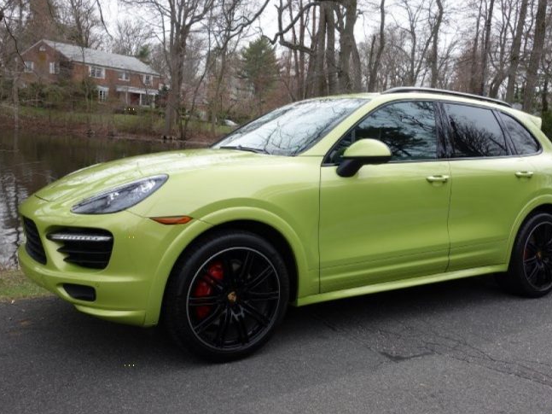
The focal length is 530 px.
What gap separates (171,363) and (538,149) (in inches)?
152

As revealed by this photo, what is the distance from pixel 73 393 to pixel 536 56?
23.7 metres

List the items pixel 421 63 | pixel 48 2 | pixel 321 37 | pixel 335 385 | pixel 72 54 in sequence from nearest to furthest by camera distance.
pixel 335 385 → pixel 48 2 → pixel 321 37 → pixel 421 63 → pixel 72 54

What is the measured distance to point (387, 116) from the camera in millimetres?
3983

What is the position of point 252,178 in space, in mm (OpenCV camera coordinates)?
(-149, -177, 3319)

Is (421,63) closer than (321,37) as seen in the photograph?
No

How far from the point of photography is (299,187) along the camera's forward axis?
343 cm

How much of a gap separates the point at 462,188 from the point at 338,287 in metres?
1.38

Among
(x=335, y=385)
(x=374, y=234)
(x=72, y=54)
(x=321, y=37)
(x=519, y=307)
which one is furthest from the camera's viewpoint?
(x=72, y=54)

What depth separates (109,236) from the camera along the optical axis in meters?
2.96

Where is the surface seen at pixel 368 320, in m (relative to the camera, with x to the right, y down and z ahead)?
(0.71, 0.88, 4.10)

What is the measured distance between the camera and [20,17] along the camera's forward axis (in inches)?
448

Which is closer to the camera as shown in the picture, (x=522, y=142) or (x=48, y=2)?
(x=522, y=142)

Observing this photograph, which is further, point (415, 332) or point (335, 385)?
point (415, 332)

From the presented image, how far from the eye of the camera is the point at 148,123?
46363mm

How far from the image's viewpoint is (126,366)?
3.19m

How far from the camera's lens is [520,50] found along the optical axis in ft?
83.7

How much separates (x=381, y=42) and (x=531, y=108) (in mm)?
7678

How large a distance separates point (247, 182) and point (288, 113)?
4.27 feet

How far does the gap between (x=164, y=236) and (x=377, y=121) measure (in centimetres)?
184

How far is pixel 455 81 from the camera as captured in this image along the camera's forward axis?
46644 mm

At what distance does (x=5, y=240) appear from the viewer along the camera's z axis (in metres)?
12.3

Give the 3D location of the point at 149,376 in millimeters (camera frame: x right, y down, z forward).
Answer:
(-723, 969, 3091)
